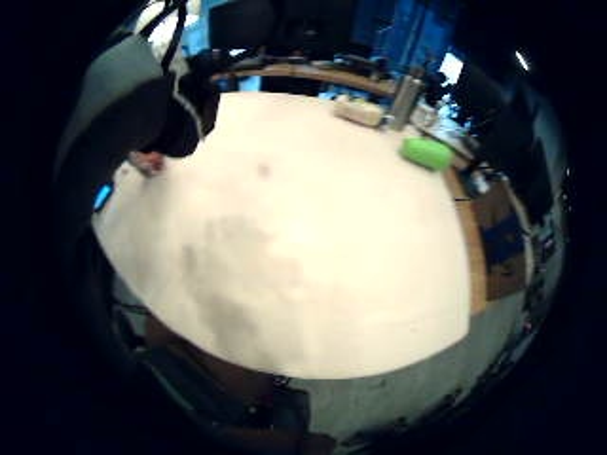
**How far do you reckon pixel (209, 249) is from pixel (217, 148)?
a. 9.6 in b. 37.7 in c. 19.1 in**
a

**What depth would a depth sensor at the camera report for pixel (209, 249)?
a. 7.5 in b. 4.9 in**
a

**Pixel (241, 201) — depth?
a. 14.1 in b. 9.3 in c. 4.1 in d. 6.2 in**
b

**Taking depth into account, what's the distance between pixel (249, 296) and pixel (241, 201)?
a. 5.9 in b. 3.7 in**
a

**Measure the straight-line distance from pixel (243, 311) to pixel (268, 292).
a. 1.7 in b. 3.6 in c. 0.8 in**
a

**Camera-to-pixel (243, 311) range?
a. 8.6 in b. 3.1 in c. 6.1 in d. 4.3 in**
c

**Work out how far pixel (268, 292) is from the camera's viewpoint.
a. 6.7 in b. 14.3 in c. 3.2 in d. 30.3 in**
a

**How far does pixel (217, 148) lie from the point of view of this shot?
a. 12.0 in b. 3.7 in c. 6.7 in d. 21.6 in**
a

